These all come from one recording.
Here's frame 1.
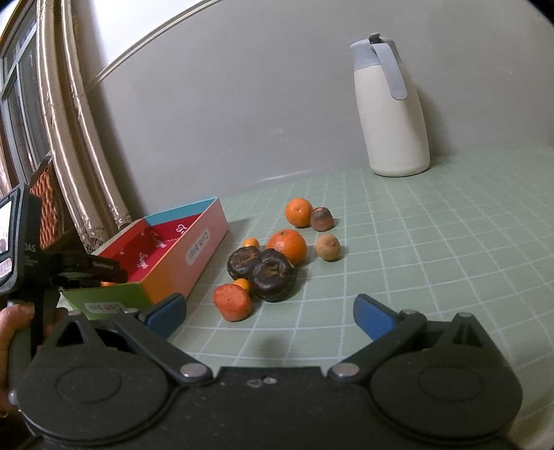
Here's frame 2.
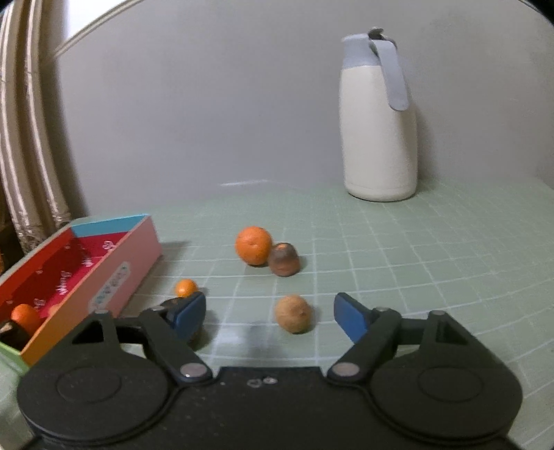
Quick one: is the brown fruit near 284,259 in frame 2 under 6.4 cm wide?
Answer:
Yes
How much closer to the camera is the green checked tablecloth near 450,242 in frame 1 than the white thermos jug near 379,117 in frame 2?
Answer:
9.3 cm
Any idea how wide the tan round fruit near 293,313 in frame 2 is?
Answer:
Approximately 2.8 cm
